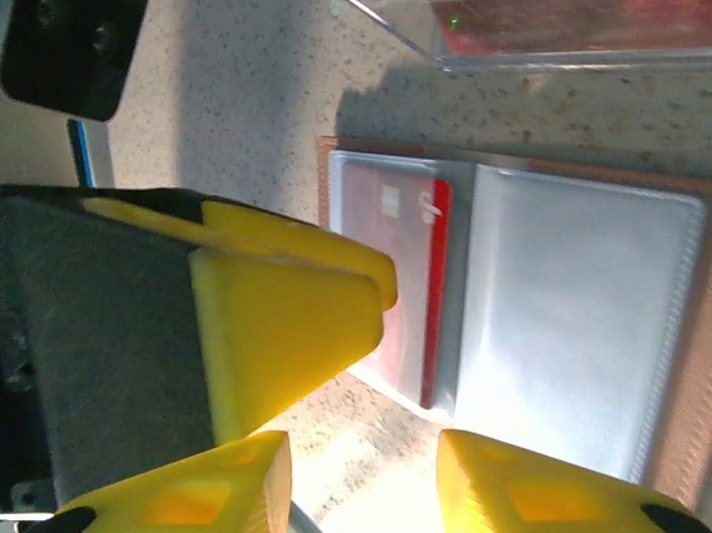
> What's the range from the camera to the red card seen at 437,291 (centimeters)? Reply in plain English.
The depth of the red card seen at 437,291 is 16.8 cm.
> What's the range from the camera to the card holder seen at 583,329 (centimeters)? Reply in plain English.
The depth of the card holder seen at 583,329 is 13.2 cm.
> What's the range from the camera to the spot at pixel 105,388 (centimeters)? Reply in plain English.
The depth of the spot at pixel 105,388 is 8.9 cm.
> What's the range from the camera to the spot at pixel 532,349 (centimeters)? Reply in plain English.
The depth of the spot at pixel 532,349 is 14.5 cm.
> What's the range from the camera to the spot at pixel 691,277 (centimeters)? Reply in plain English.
The depth of the spot at pixel 691,277 is 11.0 cm.
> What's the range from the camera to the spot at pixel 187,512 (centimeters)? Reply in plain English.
The depth of the spot at pixel 187,512 is 7.2 cm.
